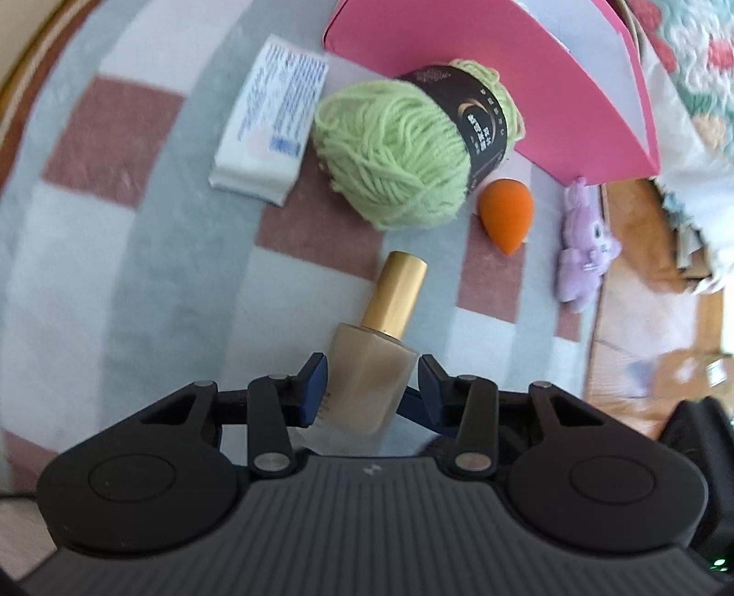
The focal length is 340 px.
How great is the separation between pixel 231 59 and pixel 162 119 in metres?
0.055

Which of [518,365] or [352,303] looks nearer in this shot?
[352,303]

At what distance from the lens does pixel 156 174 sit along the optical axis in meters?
0.137

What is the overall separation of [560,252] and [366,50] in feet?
0.796

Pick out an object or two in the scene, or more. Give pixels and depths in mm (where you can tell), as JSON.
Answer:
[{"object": "pink box", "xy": [505, 60], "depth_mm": 159}, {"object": "beige foundation bottle", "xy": [367, 372], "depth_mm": 146}, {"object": "purple plush bunny", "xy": [585, 248], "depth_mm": 264}, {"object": "gold cap", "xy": [396, 294], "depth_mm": 160}, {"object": "white tissue pack", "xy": [271, 129], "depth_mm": 146}, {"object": "quilted cloth", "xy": [688, 69]}]

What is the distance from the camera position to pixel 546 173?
28.6 cm

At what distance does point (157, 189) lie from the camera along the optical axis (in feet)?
0.452

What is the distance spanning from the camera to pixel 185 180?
145 millimetres

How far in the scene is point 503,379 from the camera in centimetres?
24.6

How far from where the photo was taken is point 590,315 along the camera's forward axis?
0.321 metres

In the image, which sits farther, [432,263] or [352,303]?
[432,263]

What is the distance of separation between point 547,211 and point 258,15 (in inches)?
11.20

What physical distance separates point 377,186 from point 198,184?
0.088 meters

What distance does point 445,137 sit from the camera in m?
0.133

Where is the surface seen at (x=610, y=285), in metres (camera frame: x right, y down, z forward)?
(0.308, 0.002, 0.364)

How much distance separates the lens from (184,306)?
0.143m

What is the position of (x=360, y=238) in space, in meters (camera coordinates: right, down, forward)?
(-0.006, -0.025, 0.190)
